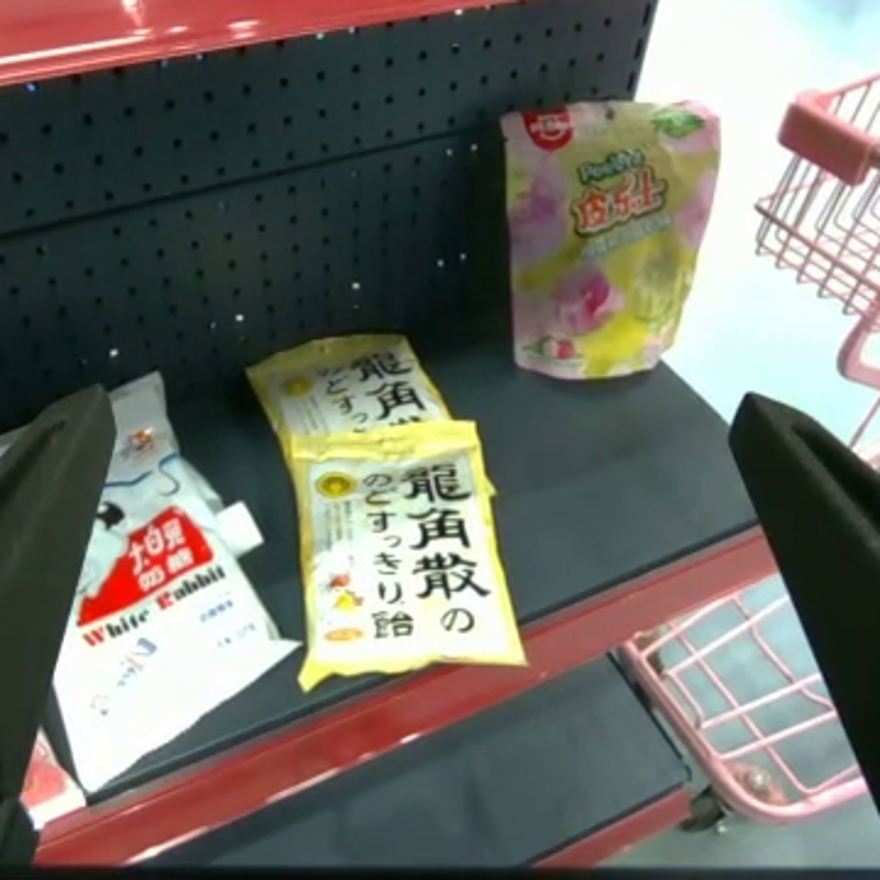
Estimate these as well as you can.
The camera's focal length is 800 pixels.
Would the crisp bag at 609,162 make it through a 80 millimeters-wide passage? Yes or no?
No

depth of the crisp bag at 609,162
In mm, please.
581 millimeters

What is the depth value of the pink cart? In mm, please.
937 millimeters

